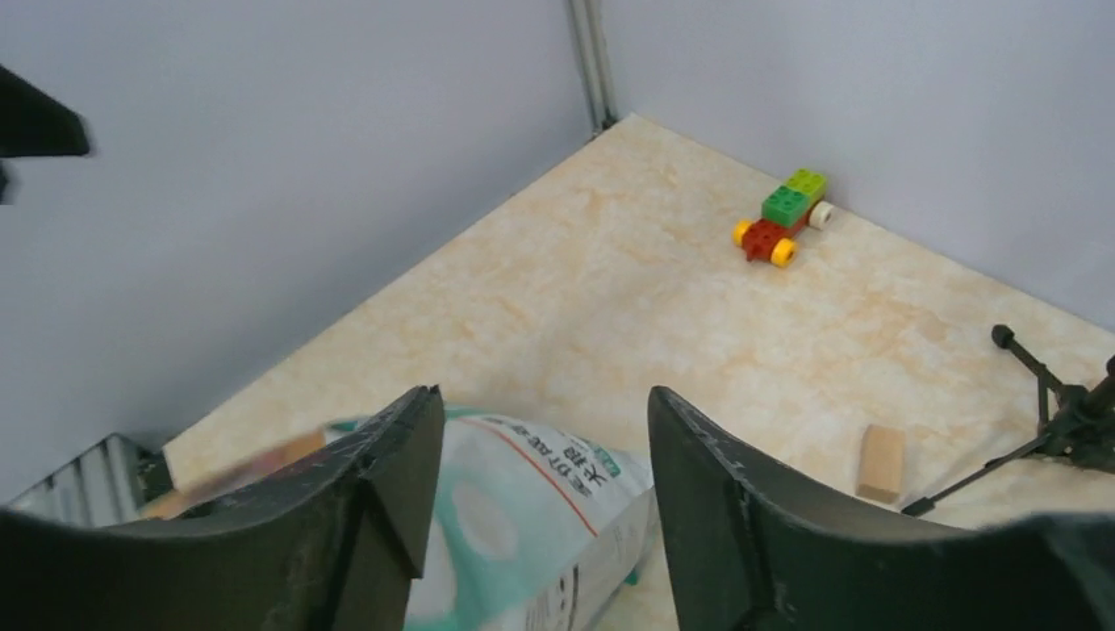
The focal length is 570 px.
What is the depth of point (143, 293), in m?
0.574
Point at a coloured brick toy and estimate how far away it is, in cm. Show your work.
Position in the image: (796, 207)
Edge pixels: (747, 259), (826, 187)
Size in pixels = √((826 − 747)² + (259 − 187)²) = 107 px
Real size ≈ 10.8 cm
Depth = focal length × real size / size in pixels = 570 × 10.8 / 107 = 57.5 cm
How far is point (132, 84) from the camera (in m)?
0.479
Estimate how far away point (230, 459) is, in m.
0.576
